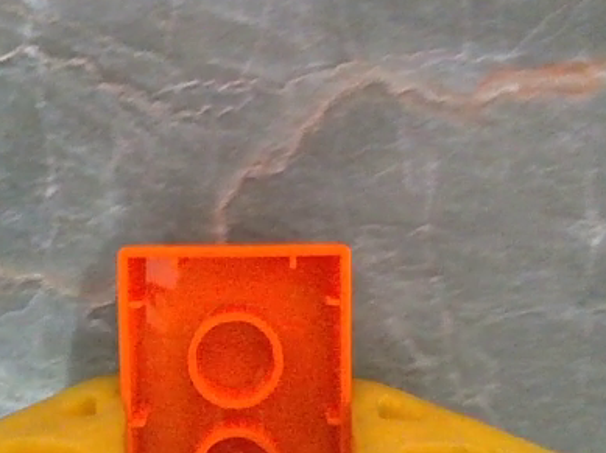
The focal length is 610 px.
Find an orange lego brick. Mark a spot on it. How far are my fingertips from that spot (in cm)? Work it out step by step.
Where the fingertips would meet: pixel (248, 412), depth ≈ 9.3 cm
Orange lego brick: pixel (234, 332), depth ≈ 8.7 cm
Ahead = object depth - fingertip depth = 8.7 - 9.3 = -0.6 cm
Right of the fingertips ≈ -0.2 cm
Down from the fingertips ≈ -1.4 cm
Straight-line distance = √(ahead² + right² + down²) = √((-0.6)² + (-0.2)² + (-1.4)²) = 1.5 cm
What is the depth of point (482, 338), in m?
0.097
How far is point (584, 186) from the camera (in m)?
0.098
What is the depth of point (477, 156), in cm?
9.9
